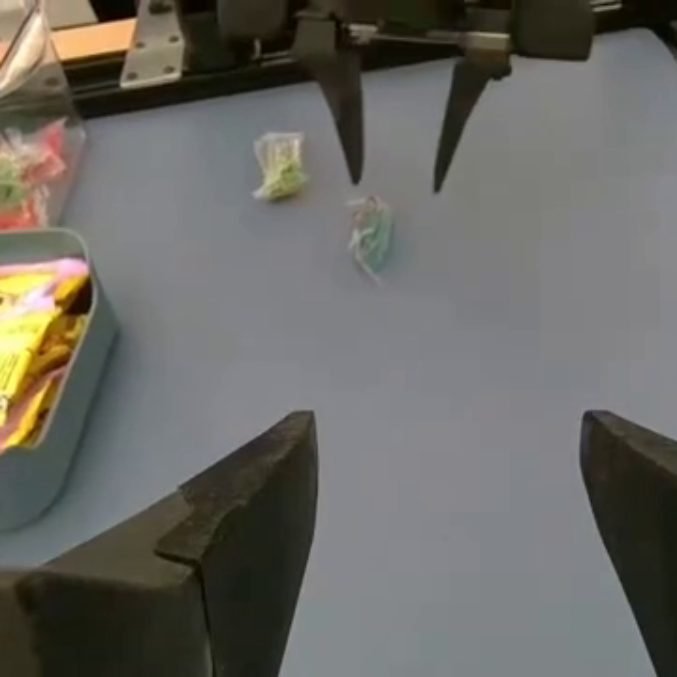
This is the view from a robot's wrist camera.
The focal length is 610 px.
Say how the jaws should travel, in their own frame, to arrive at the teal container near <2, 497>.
left: 18.1 centimetres, down: 9.7 centimetres and forward: 12.8 centimetres
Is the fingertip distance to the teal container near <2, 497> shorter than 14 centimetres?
no
